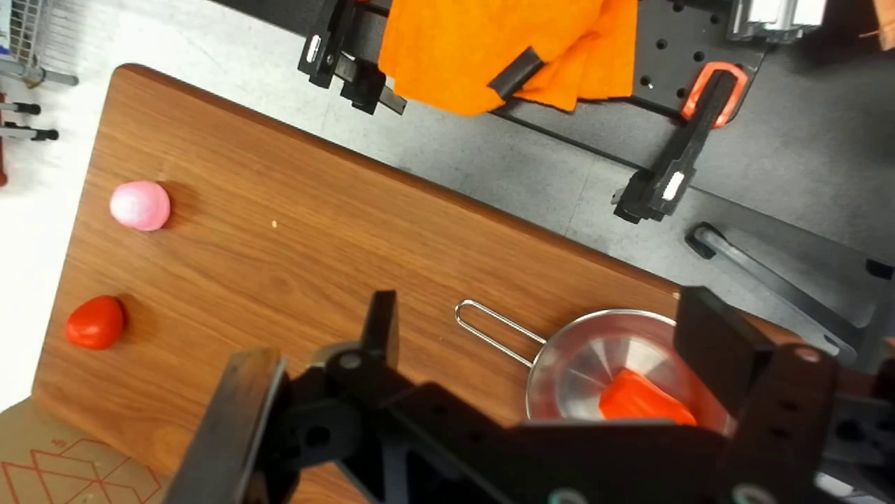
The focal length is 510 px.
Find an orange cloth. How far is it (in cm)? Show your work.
Position in the image: (482, 55)
Endpoints: (379, 58), (634, 58)
Span in the image = 634 - 379 = 255 px
Actual span ~ 18.0 cm
Distance = focal length * actual span / span in the image = 510 * 18.0 / 255 = 36.0 cm
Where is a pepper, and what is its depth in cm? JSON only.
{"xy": [640, 400], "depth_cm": 35.5}
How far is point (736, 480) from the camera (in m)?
0.072
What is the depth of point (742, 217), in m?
1.072
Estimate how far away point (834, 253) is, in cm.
104.4
